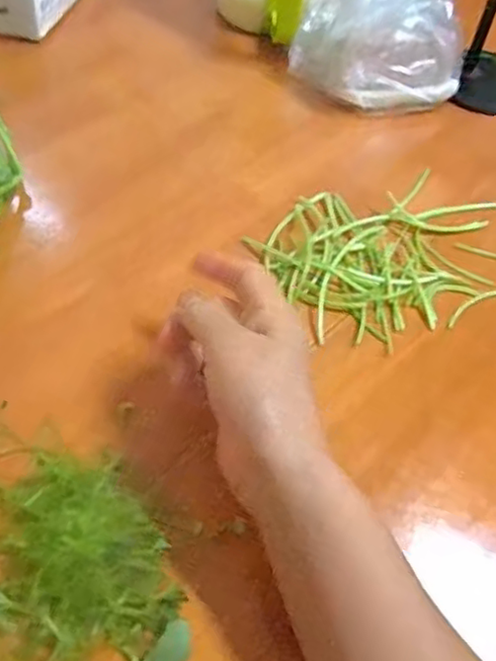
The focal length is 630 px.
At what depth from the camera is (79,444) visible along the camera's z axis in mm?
359

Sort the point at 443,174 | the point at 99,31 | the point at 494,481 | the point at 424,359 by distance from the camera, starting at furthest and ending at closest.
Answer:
the point at 99,31, the point at 443,174, the point at 424,359, the point at 494,481

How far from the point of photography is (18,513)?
0.33 m

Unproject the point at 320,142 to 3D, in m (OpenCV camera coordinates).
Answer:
(0.061, -0.160, 0.549)

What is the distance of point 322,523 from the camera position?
0.913 feet

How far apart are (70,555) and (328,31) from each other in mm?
496

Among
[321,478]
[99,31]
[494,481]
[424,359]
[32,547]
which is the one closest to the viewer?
[321,478]

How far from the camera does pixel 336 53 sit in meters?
0.57

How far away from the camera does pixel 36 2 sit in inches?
23.35

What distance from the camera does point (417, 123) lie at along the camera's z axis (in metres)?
0.58

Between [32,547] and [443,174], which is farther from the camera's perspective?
[443,174]

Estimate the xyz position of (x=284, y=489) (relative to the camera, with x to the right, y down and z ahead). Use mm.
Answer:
(16, 72, 283)

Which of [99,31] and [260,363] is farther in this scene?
[99,31]

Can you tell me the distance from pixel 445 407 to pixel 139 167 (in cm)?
29.7

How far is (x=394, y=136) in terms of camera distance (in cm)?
56.4

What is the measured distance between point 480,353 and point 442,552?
0.478ft

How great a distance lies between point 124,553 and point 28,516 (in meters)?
0.06

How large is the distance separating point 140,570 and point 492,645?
0.590 ft

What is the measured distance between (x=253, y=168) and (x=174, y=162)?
64mm

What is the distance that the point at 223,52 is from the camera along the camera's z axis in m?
0.63

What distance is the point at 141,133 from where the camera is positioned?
0.53m

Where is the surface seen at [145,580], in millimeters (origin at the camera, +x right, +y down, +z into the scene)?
(-53, 128, 317)
